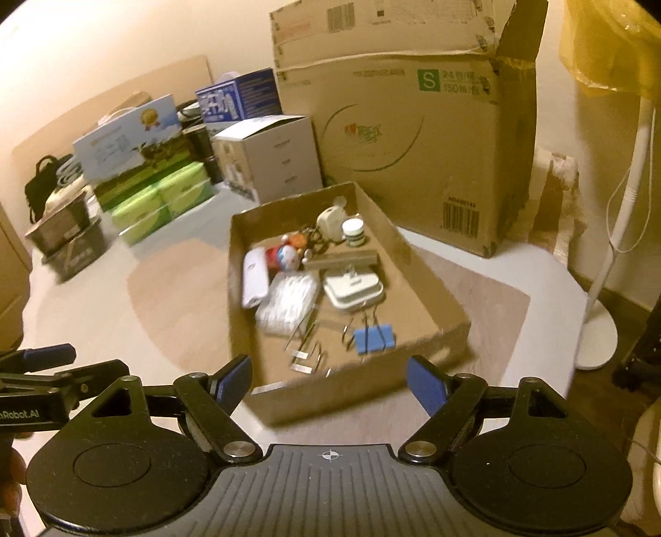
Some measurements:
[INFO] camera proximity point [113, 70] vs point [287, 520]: point [287, 520]
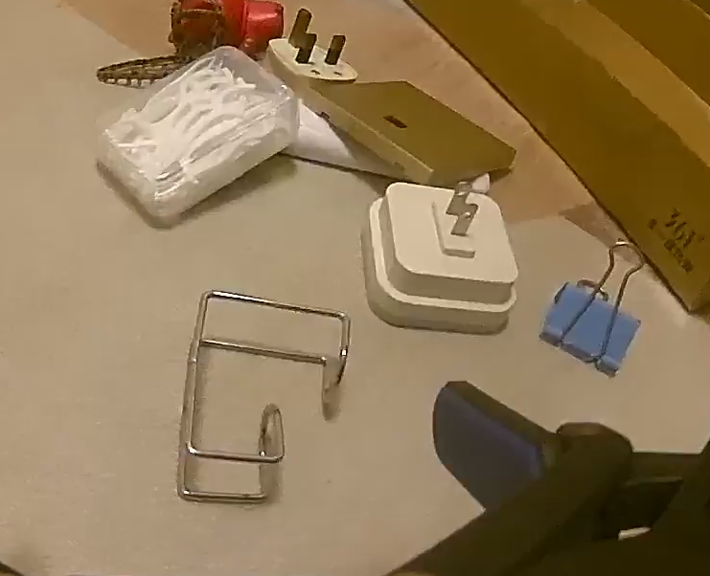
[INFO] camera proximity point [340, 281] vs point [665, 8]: point [340, 281]
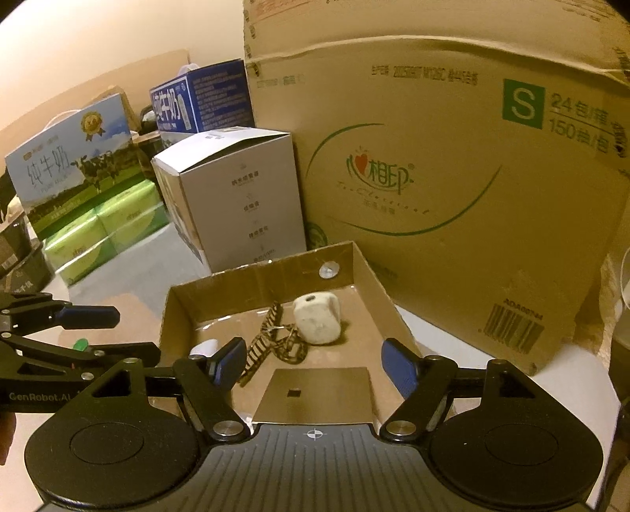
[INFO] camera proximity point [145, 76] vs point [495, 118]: point [495, 118]
